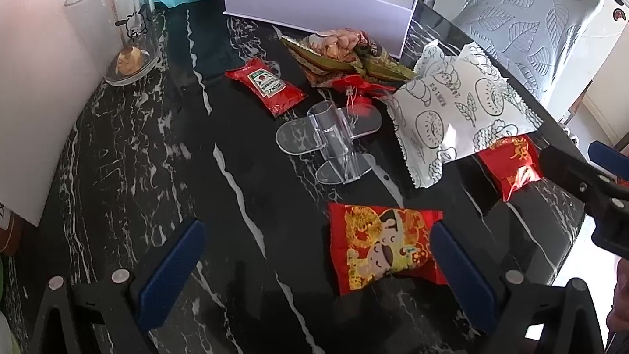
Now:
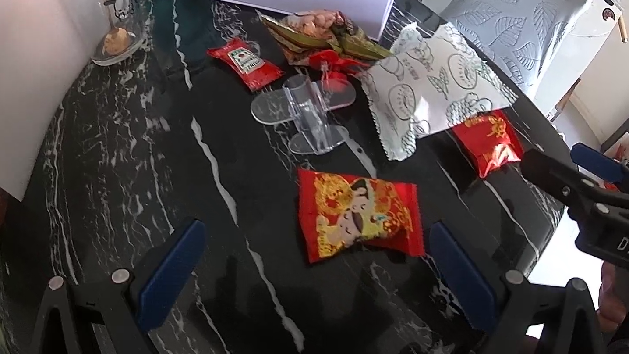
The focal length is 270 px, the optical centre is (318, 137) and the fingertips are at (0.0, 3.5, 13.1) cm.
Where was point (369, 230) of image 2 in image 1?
[399, 263]
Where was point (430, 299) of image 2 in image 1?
[453, 321]
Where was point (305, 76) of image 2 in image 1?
[329, 102]
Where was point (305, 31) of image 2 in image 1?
[328, 53]
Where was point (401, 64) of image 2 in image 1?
[427, 89]
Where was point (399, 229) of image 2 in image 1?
[427, 259]
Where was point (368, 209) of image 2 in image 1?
[397, 241]
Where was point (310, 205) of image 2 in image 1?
[340, 239]
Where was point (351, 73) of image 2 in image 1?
[376, 96]
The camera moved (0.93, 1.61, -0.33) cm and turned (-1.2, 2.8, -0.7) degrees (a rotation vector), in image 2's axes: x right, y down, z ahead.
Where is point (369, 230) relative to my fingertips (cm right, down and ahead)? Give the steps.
In image 1: (399, 263)
Lens distortion: too large to triangulate
Depth by eye ≈ 13.8 cm
Right of the camera ≈ 2.7 cm
Down from the camera ≈ 5.1 cm
From the fingertips = (right, down, depth) − fingertips = (2.7, 5.1, 13.8) − (0.0, 3.5, 13.1) = (2.7, 1.6, 0.7) cm
Would the fingertips close on that exact spot? maybe
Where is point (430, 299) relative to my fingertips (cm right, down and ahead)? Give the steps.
In image 1: (453, 321)
Lens distortion: too large to triangulate
Depth by eye ≈ 13.7 cm
Right of the camera ≈ 7.1 cm
Down from the camera ≈ 10.2 cm
From the fingertips = (right, down, depth) − fingertips = (7.1, 10.2, 13.7) − (0.0, 3.5, 13.1) = (7.1, 6.7, 0.6) cm
Would the fingertips close on that exact spot? no
